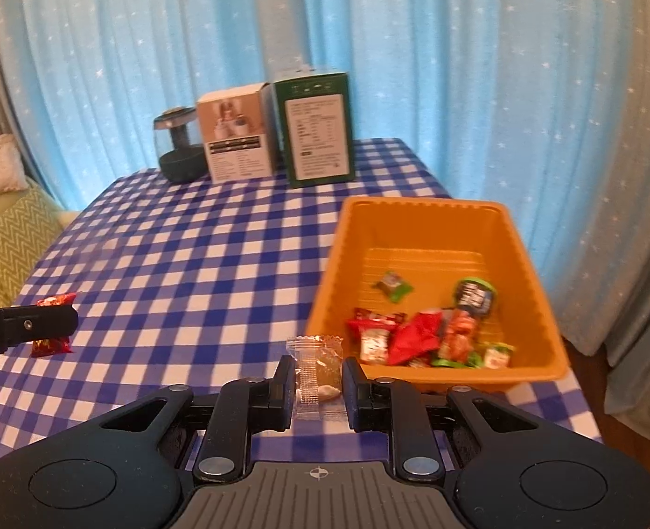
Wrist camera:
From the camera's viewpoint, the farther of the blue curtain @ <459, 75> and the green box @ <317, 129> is the blue curtain.
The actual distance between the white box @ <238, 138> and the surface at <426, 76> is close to 0.501 m.
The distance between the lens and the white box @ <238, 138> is 0.648 m.
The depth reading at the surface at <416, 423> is 0.071 m.
